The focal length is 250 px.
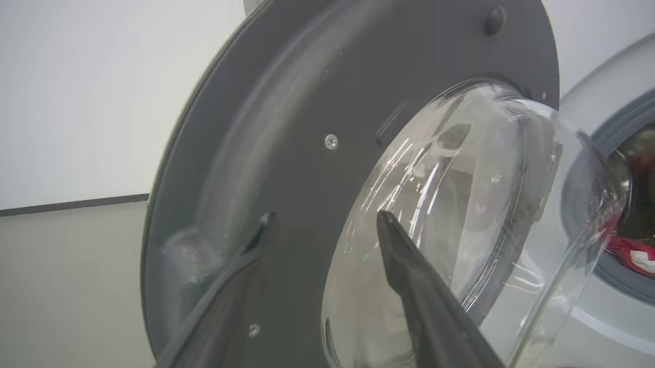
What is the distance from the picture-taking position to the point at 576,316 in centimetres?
41.7

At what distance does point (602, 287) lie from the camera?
0.39m

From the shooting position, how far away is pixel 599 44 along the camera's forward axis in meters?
0.28

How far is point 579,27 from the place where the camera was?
0.29 metres

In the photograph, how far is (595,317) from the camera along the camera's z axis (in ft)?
1.33

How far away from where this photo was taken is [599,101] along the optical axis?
1.015ft

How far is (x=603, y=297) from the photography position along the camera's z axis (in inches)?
15.47
